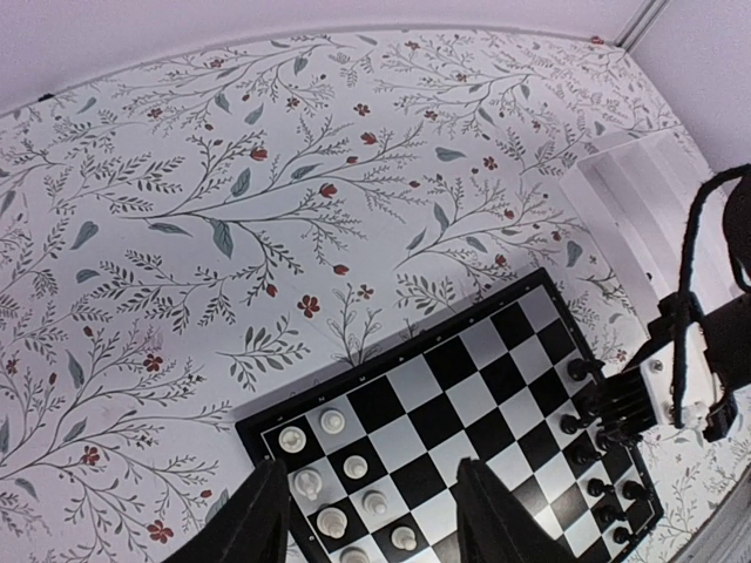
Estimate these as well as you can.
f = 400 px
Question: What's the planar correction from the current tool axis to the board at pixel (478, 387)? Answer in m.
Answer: 0.078 metres to the right, 0.110 metres down

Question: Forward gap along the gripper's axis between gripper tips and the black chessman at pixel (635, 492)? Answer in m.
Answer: About 0.093 metres

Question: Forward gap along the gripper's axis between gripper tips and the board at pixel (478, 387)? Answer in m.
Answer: About 0.158 metres

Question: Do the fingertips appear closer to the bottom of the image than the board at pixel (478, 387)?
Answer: Yes

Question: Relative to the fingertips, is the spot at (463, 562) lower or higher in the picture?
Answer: Lower

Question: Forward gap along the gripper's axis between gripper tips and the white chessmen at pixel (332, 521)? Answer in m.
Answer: About 0.072 metres

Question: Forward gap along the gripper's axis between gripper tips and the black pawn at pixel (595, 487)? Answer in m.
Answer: About 0.101 metres

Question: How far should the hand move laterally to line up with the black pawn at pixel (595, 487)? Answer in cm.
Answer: 18.4 centimetres to the right

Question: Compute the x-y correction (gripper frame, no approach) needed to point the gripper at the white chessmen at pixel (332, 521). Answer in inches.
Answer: 1.0 inches to the left, 6.0 inches down

